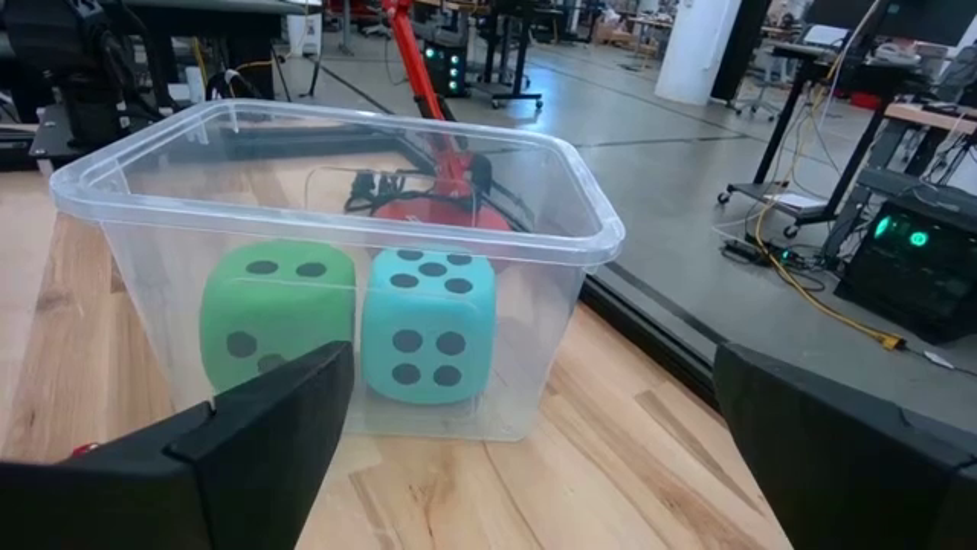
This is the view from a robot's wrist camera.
**Question:** To crop this photo so the cyan die at pixel x=429, y=304 stays in but the green die at pixel x=280, y=291 is cut off, which side should I trim from, right or left?
**Answer:** left

**Question:** From the viewpoint of someone facing the lens, which side is the green die at pixel x=280, y=291 on when compared to the cyan die at pixel x=429, y=304, left or right?
**Answer:** right

